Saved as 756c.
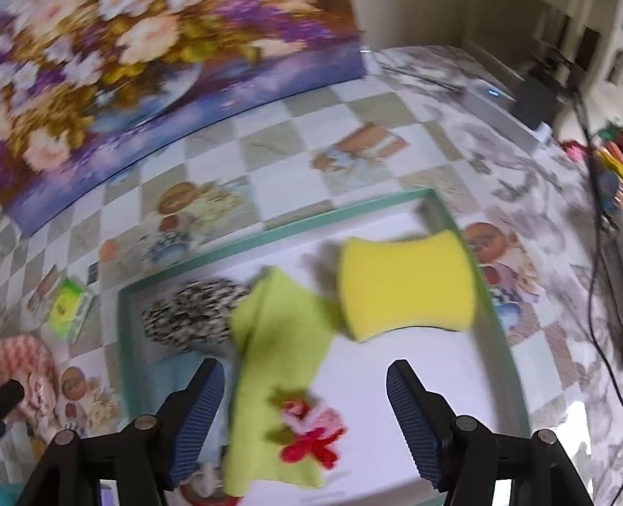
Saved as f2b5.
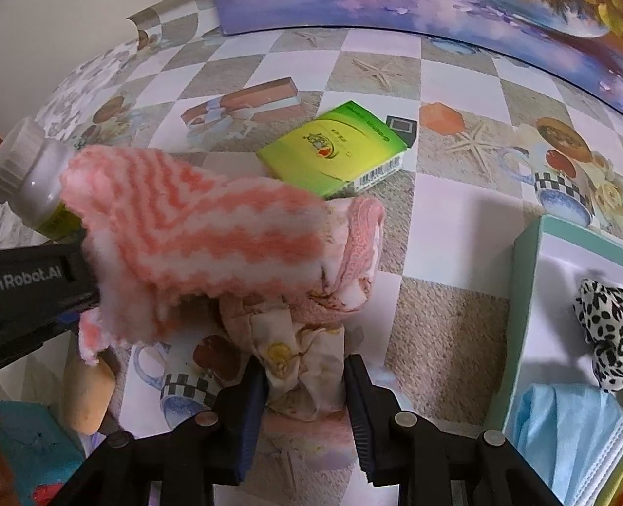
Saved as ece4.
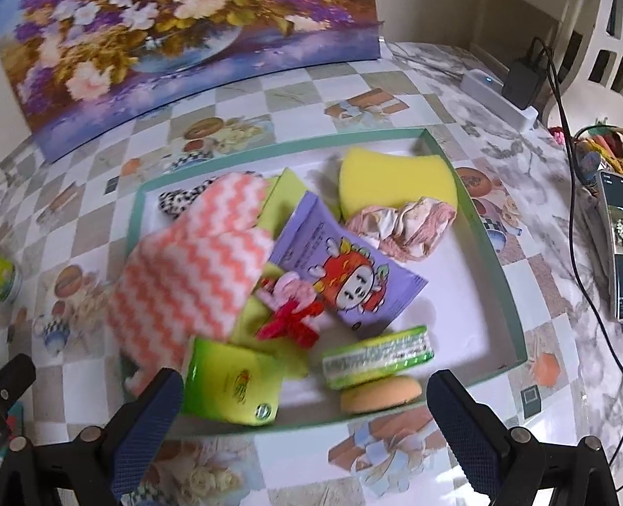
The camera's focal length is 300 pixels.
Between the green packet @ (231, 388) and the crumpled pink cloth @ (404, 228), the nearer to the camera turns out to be the green packet.
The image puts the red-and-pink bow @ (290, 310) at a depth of 7.7 inches.
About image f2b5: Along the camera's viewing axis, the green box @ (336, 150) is 5.5 inches out.
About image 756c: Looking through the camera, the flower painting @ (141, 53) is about 9.8 inches away.
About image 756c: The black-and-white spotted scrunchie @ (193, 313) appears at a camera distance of 8.2 inches.
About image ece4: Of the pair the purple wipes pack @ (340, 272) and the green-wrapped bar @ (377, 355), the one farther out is the purple wipes pack.
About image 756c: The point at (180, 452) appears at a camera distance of 2.4 inches.
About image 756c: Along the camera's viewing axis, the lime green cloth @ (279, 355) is 8.1 inches out.
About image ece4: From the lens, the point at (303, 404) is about 7.4 inches away.
